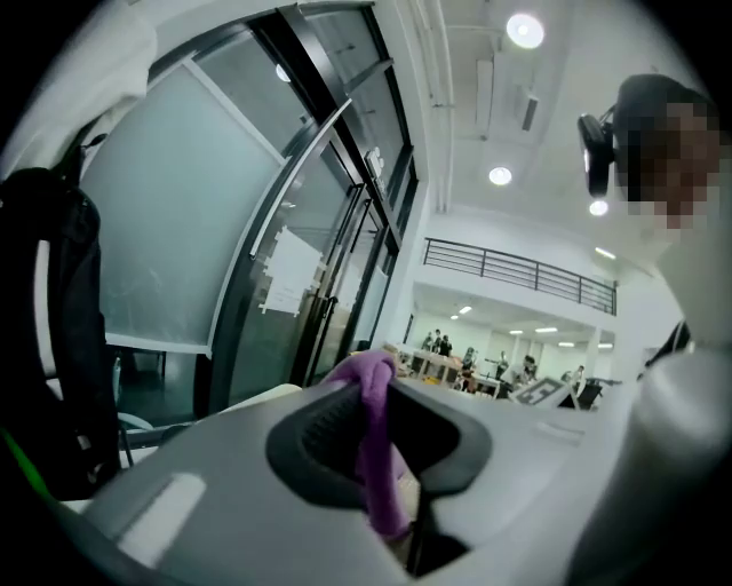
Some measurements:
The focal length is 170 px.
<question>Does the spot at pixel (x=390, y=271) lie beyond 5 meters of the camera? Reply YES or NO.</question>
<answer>NO.</answer>
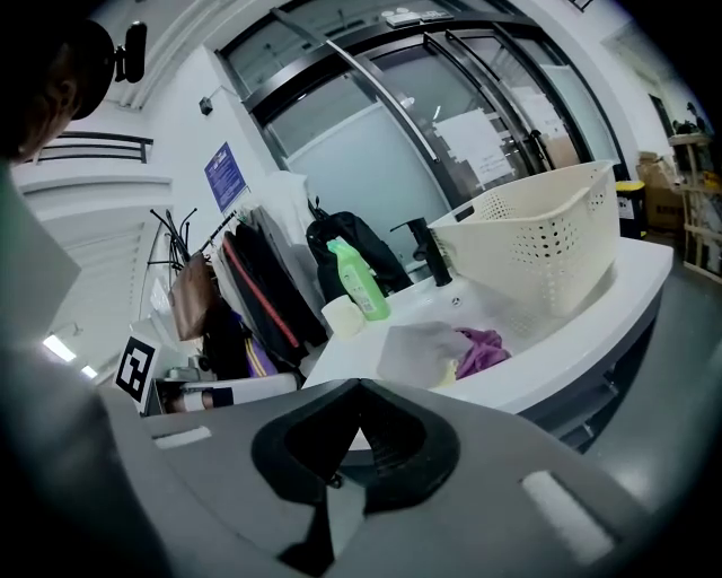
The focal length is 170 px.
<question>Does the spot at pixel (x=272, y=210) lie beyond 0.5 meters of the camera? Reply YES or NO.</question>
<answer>YES.</answer>
